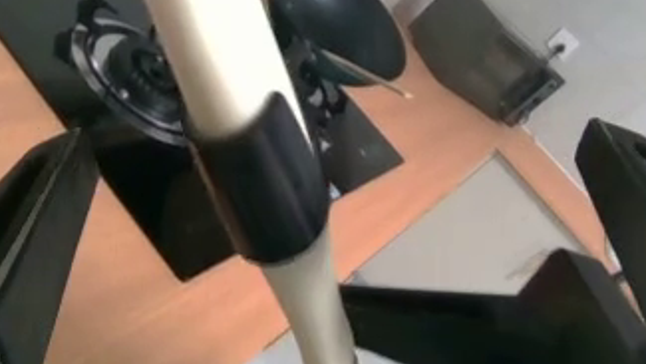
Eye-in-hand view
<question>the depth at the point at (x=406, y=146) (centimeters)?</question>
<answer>It's 123.6 centimeters away.</answer>
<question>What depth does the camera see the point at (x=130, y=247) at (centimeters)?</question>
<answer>That's 59.8 centimeters.</answer>
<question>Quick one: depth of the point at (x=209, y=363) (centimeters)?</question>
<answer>Roughly 58.3 centimeters from the viewpoint.</answer>
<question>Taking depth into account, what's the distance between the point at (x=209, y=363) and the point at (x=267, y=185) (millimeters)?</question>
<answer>Best guess: 489 millimeters.</answer>
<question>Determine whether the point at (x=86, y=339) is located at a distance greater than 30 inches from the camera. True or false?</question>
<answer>false</answer>
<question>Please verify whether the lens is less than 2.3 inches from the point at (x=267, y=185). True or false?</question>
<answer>false</answer>
